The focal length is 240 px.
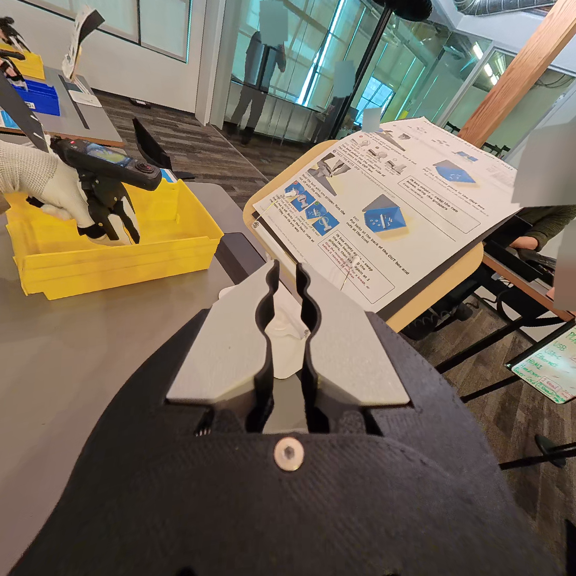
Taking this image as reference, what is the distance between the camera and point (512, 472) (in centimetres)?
181.5

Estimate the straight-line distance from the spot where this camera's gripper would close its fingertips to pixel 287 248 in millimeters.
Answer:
243

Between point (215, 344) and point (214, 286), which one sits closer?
point (215, 344)

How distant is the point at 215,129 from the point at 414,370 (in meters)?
5.79

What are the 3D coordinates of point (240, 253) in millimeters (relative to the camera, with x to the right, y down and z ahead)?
(-123, -88, 625)

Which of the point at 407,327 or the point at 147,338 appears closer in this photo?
the point at 147,338

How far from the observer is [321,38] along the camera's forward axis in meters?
4.87

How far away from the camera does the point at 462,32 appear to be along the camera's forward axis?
109.46 inches

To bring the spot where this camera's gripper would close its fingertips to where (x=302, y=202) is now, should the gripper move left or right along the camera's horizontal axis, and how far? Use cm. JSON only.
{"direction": "right", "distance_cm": 2.5}

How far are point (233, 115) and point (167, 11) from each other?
1565 millimetres

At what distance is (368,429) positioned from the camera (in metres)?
0.06

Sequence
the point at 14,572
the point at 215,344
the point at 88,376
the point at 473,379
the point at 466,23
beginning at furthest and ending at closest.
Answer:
the point at 466,23
the point at 473,379
the point at 88,376
the point at 215,344
the point at 14,572

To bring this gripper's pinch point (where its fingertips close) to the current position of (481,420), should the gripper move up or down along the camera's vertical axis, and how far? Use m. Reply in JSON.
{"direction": "down", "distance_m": 1.143}

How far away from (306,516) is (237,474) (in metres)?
0.01

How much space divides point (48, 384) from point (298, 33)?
21.677 ft

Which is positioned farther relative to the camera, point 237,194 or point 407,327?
point 237,194

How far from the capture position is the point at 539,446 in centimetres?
209.6

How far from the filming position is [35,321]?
34.7 cm

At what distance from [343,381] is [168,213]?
64.2cm

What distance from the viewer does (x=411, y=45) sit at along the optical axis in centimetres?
325.5

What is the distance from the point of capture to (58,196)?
342 mm

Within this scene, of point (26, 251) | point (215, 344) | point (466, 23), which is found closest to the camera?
point (215, 344)

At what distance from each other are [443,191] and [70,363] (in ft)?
1.92

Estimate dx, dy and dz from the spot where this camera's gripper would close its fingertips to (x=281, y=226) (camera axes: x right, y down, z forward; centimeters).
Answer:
(-1.2, -8.8, 25.6)

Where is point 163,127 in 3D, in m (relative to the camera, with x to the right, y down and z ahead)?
(-1.965, -2.527, 3.809)

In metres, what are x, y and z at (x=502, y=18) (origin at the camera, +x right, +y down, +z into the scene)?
(2.226, -2.801, 2.514)

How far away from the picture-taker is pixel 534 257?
133.8 cm
